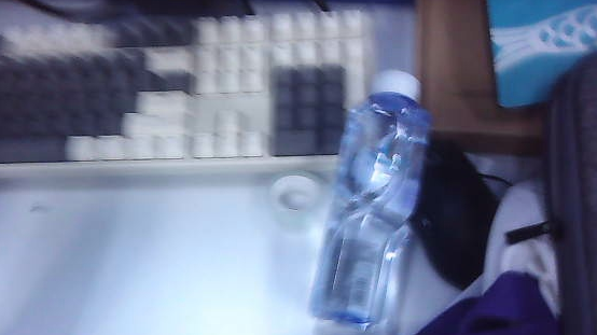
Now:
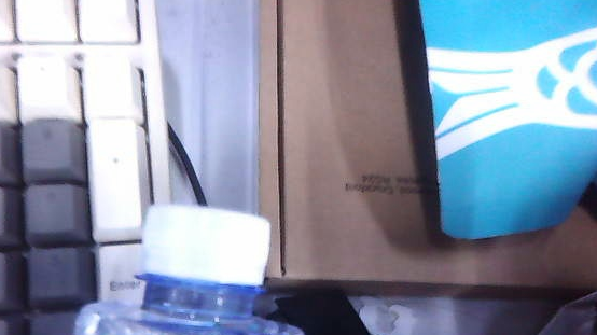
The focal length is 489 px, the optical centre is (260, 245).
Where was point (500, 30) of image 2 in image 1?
[523, 18]
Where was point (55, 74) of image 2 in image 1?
[333, 48]
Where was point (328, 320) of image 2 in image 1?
[443, 145]
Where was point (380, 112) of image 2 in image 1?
[472, 64]
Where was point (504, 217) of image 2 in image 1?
[528, 94]
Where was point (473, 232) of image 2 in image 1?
[513, 103]
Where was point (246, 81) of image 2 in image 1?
[405, 62]
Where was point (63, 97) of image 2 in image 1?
[336, 56]
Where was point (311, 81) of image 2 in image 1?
[438, 53]
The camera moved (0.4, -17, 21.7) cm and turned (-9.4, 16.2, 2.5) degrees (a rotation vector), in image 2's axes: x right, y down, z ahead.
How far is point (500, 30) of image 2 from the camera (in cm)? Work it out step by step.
Match in image 1: (523, 18)
Lens distortion: small
Corrected for the turn = (523, 18) rotated by (9.4, -16.2, -2.5) degrees = (368, -67)
Disparity in x = 368 − 500 = -132 px
Pixels from centre = 368 − 260 = 108 px
Depth = (focal length × move right − pixels from centre × move ahead) / disparity = (489 × 0.4 − 108 × 21.7) / (-132) = (195.6 − 2343.6) / (-132) = -2148 / (-132) = 16.3 cm
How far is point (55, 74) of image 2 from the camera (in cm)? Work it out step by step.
Match in image 1: (333, 48)
Lens distortion: small
Corrected for the turn = (333, 48) rotated by (9.4, -16.2, -2.5) degrees = (182, -53)
Disparity in x = 182 − 55 = 127 px
Pixels from centre = 182 − 260 = -78 px
Depth = (focal length × move right − pixels from centre × move ahead) / disparity = (489 × 0.4 − (-78) × 21.7) / 127 = (195.6 − (-1692.6)) / 127 = 1888.2 / 127 = 14.9 cm
